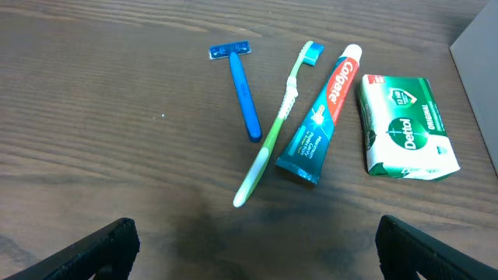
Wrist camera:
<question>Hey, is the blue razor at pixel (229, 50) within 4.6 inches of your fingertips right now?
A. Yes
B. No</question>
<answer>B</answer>
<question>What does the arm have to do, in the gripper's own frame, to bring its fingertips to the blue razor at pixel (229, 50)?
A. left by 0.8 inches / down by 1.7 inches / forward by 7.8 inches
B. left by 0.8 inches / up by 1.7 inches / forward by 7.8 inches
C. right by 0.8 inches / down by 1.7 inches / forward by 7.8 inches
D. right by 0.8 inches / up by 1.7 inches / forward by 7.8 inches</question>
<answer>B</answer>
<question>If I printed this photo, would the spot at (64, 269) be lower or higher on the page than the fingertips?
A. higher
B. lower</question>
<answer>B</answer>
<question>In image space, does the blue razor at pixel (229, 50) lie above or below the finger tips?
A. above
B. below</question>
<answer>A</answer>
